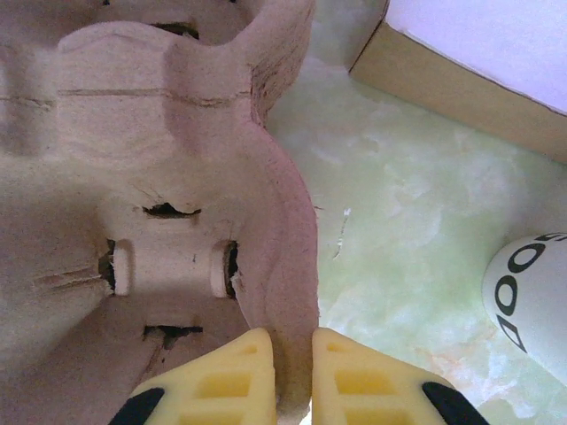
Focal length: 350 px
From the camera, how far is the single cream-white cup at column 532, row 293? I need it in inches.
5.9

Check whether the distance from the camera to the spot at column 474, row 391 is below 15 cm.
no

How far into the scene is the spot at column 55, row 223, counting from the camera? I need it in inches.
4.6

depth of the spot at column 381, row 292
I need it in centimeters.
19.0

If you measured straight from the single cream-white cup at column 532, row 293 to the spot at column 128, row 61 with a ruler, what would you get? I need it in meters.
0.178

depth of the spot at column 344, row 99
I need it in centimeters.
18.3

